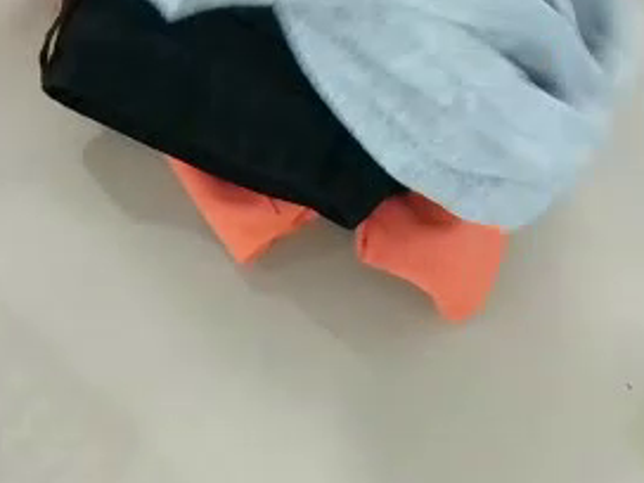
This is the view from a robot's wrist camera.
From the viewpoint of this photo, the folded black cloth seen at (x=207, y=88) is 399mm away.
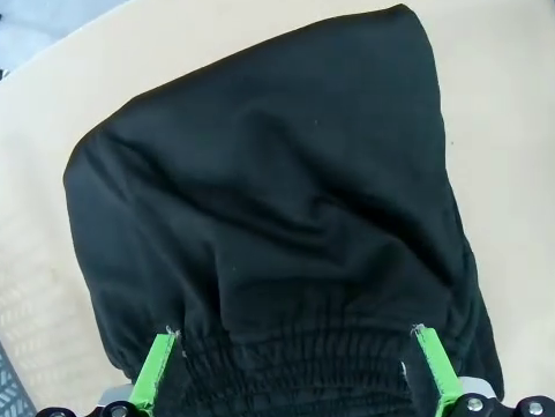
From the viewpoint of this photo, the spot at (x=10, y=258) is 339mm away.
